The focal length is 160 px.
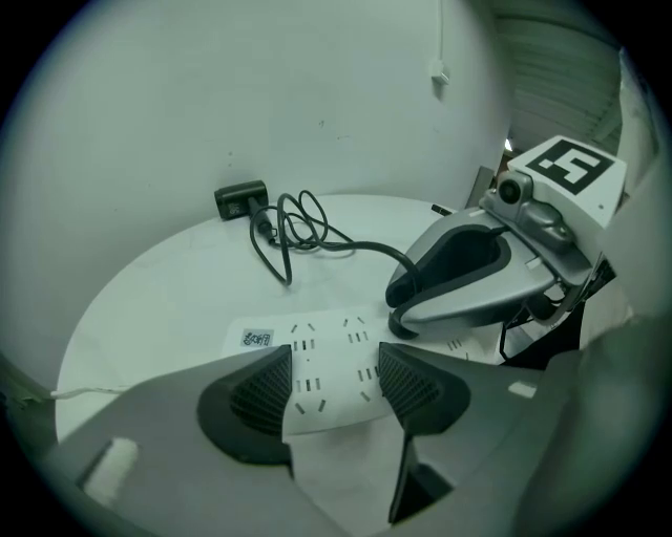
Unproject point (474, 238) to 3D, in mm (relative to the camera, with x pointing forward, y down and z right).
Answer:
(102, -24, 109)

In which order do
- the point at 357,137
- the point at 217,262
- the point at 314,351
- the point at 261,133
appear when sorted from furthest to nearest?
the point at 357,137
the point at 261,133
the point at 217,262
the point at 314,351

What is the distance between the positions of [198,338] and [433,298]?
203 mm

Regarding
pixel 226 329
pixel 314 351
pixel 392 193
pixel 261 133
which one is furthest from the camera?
pixel 392 193

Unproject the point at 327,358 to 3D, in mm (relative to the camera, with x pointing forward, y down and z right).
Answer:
(107, 67, -8)

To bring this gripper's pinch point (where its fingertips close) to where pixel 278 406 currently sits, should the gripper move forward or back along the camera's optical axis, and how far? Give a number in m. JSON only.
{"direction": "back", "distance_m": 0.042}

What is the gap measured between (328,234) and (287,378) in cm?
24.5

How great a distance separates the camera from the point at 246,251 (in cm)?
22.9

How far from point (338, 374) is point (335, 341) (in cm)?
2.6

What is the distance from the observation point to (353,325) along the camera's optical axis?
130mm

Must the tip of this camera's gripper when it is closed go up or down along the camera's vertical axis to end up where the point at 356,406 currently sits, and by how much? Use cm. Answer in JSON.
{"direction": "down", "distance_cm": 3.7}

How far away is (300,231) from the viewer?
28.8 cm

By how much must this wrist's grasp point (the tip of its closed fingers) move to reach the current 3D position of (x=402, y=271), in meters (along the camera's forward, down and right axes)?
(0.001, -0.051, 0.040)

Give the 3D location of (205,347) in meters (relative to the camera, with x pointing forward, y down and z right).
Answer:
(0.114, 0.075, -0.124)

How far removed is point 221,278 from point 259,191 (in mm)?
224

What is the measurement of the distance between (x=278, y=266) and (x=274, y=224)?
132 mm

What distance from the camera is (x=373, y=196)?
1.717 feet

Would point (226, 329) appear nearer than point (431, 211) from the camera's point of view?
Yes

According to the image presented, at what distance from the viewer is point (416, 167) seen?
23.16 inches

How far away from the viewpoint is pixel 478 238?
0.100m

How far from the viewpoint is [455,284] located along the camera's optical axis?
3.26 inches

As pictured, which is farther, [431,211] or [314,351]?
[431,211]

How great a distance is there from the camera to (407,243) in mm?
290

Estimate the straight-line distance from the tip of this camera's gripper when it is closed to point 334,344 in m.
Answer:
0.014

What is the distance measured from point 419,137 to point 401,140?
0.381 ft

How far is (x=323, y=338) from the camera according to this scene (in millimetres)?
120

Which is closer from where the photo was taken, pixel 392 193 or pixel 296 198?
pixel 296 198
